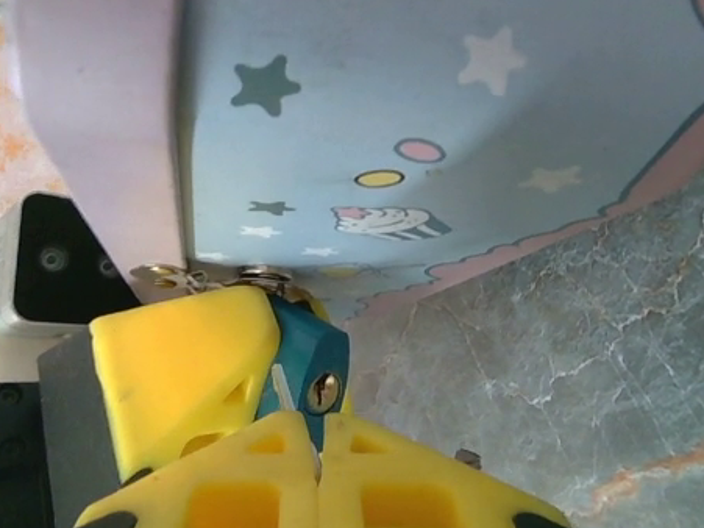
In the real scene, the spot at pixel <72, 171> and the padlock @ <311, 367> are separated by 6 centimetres, point to point.
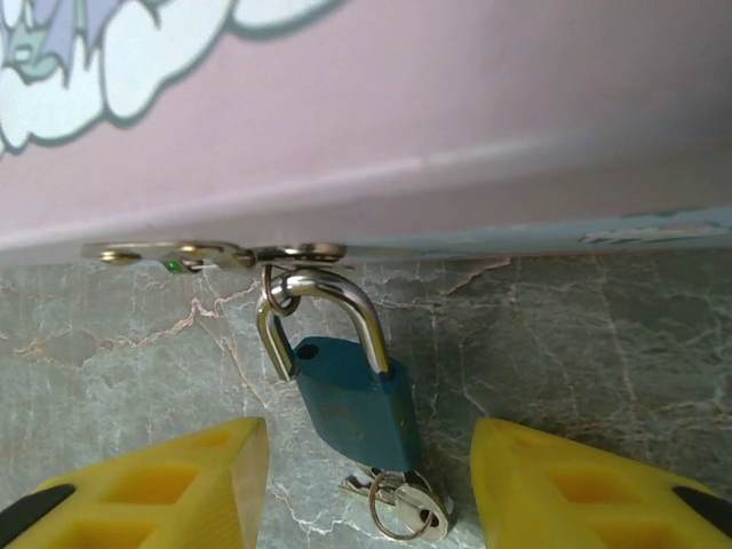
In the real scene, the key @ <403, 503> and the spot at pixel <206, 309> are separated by 9 centimetres, point to point.
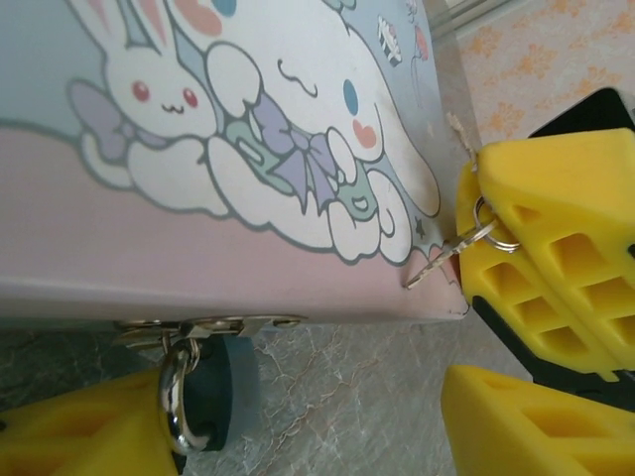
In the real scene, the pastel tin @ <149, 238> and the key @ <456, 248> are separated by 8 centimetres, point to point.
